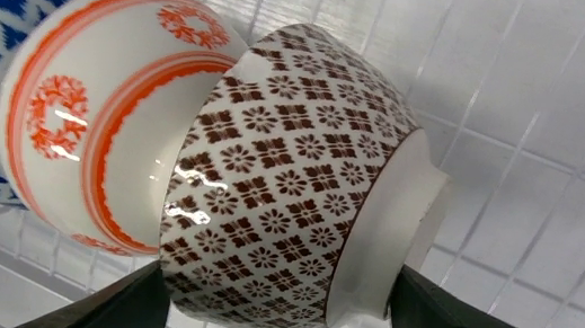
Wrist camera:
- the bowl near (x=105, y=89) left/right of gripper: left
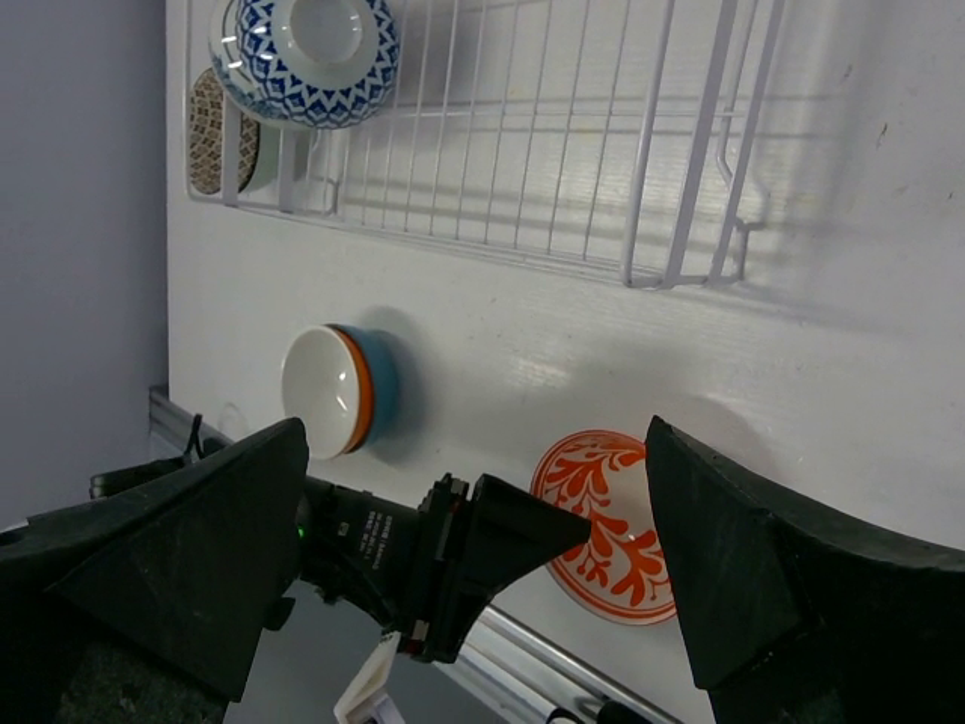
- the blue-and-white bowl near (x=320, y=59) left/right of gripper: left
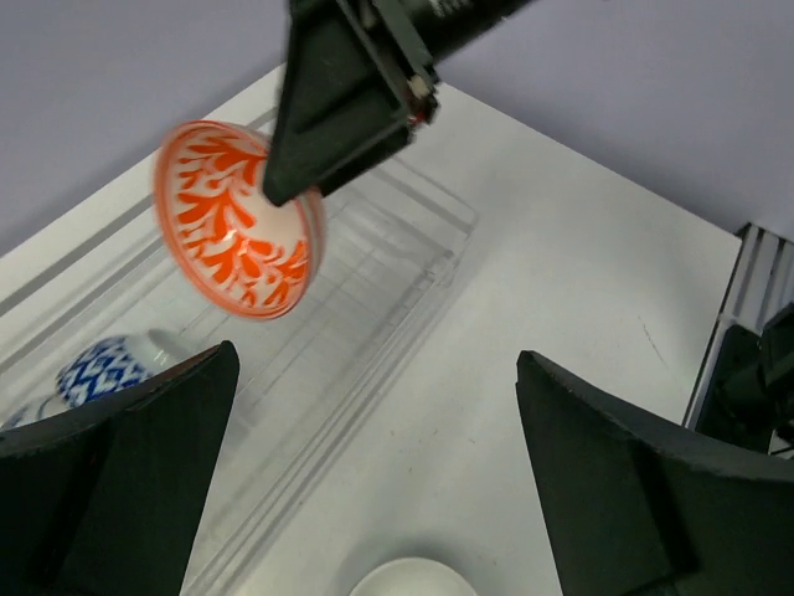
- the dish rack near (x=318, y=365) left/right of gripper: left
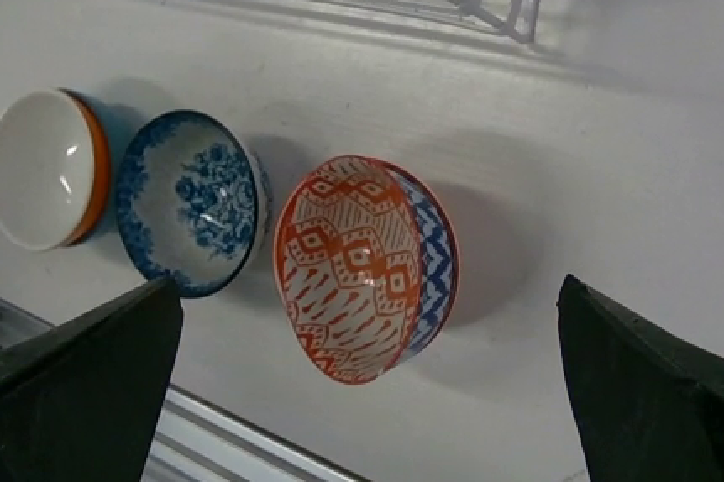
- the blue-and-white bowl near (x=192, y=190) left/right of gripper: left
